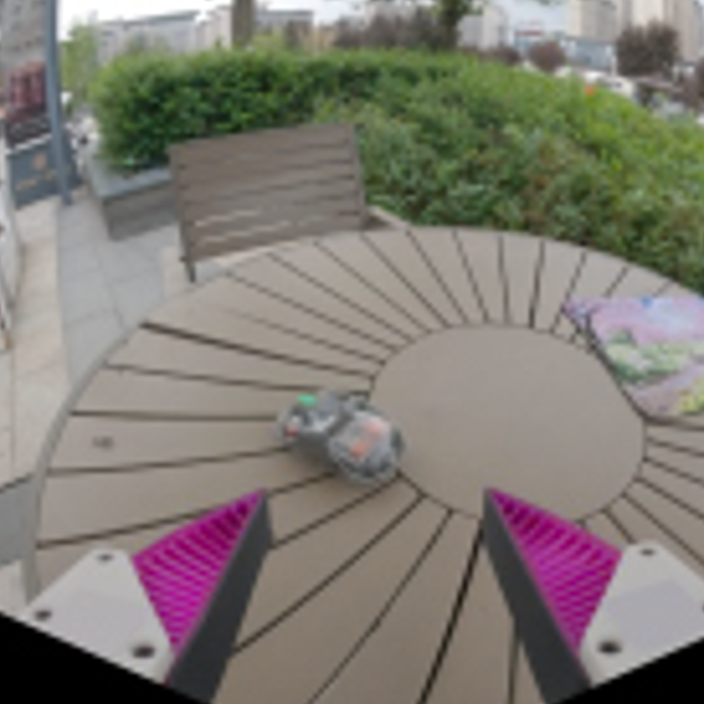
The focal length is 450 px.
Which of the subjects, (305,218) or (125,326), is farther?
(125,326)

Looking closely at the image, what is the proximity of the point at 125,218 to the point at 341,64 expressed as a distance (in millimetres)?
2222

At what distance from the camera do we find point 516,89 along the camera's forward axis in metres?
2.593

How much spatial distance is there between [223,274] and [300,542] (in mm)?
409

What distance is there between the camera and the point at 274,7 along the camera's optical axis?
4.093m

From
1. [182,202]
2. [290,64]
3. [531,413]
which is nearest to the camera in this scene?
[531,413]

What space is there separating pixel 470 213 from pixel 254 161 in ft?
4.915

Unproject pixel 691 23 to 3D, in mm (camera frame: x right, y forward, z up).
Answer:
(4224, 3126, 4115)

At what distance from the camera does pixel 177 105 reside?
2.783 metres

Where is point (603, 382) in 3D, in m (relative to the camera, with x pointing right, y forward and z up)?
(0.245, 0.391, -0.033)

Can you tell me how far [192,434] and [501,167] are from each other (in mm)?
2215

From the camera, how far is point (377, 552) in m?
0.269

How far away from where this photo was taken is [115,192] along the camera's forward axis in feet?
8.740

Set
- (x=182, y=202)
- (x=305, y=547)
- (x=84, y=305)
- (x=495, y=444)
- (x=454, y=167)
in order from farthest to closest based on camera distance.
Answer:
(x=454, y=167)
(x=84, y=305)
(x=182, y=202)
(x=495, y=444)
(x=305, y=547)

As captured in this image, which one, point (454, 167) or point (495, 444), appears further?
point (454, 167)

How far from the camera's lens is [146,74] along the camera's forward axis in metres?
2.550

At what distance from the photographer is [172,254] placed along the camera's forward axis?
1047 millimetres

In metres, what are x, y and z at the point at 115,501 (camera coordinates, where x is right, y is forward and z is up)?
(-0.179, 0.292, -0.114)

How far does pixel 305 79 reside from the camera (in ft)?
10.675

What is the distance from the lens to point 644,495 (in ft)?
0.918

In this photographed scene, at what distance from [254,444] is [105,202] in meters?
3.038

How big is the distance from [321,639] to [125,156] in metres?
3.529

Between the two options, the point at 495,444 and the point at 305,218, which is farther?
the point at 305,218
